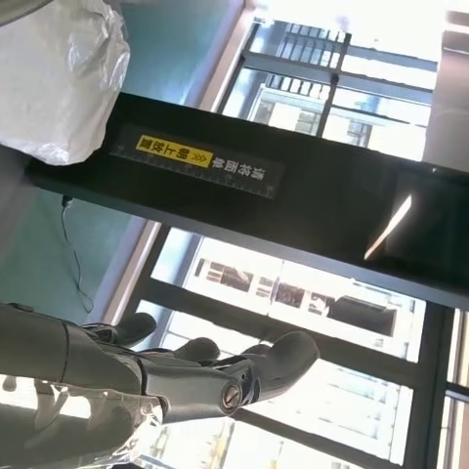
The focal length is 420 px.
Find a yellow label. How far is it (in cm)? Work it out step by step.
Position in the image: (177, 151)
Edges: (138, 141), (210, 161)
Apparent span = √((210 − 138)² + (161 − 141)²) = 75 px
True span ≈ 8.9 cm
Distance = focal length × true span ÷ apparent span = 420 × 8.9 ÷ 75 = 49.8 cm
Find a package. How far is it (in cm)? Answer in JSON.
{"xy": [23, 87], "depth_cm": 36.0}
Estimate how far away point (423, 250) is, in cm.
41.8
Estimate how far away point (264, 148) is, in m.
0.478
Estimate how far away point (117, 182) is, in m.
0.476
